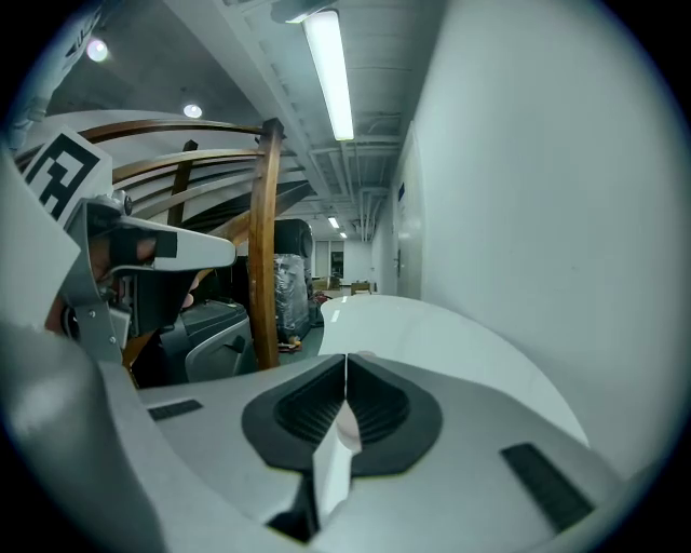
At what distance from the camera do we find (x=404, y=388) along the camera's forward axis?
0.063m

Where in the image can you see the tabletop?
(432, 324)

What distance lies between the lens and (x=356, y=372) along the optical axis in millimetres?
90

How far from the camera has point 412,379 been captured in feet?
0.224

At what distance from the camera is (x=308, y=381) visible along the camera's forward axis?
0.072m

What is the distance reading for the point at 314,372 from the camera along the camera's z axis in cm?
8.0

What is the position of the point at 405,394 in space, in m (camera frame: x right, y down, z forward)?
(0.025, 0.050, 0.060)

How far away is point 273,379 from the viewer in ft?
0.221

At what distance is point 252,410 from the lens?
0.152 ft

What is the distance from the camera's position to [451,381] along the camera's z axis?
62 millimetres
